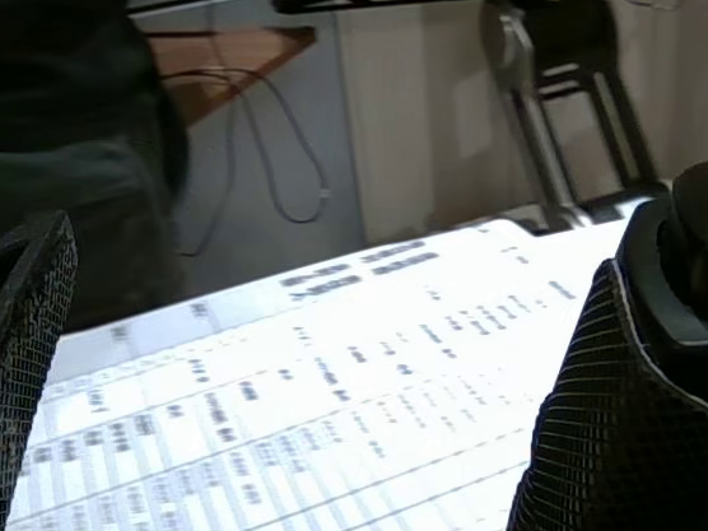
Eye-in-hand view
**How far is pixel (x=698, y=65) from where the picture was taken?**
178.1 cm

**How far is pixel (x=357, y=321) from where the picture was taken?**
41.2 cm

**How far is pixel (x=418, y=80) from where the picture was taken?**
163.4 cm

